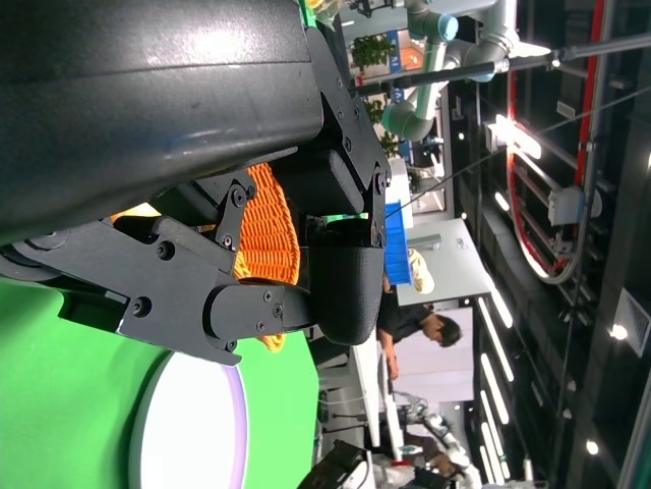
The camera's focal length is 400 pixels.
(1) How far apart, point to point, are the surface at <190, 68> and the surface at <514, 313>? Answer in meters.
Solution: ~6.817 m
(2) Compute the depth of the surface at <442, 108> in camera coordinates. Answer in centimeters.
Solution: About 671.3 cm from the camera.
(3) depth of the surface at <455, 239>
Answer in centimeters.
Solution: The surface at <455, 239> sits about 175.3 cm away.
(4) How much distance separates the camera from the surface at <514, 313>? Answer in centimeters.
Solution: Approximately 616.4 cm.
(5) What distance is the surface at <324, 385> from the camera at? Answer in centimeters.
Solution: That's 151.1 cm.
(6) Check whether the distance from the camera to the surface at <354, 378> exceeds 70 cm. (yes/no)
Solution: Yes
